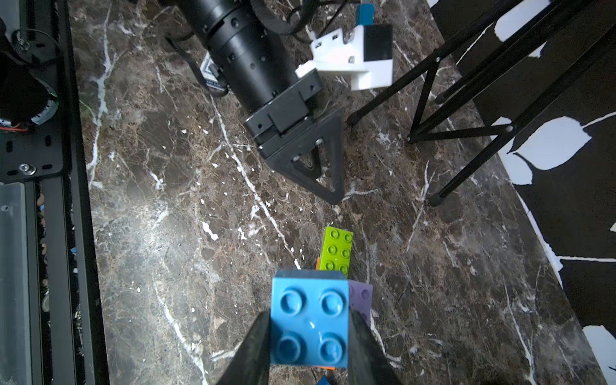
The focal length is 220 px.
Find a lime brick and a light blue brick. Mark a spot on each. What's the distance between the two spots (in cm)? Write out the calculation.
Lime brick: at (334, 260), depth ≈ 22.8 cm
Light blue brick: at (309, 332), depth ≈ 8.5 cm
Gap across the image ≈ 3.2 cm
Depth gap = 22.8 − 8.5 = 14.3 cm
Distance = √(gap across the image² + depth gap²) = √(3.2² + 14.3²) = 14.7 cm
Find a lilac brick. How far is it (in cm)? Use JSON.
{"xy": [360, 290], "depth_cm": 17.3}
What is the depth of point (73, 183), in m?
0.29
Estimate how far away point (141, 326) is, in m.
0.27
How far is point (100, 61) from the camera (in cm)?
33.7
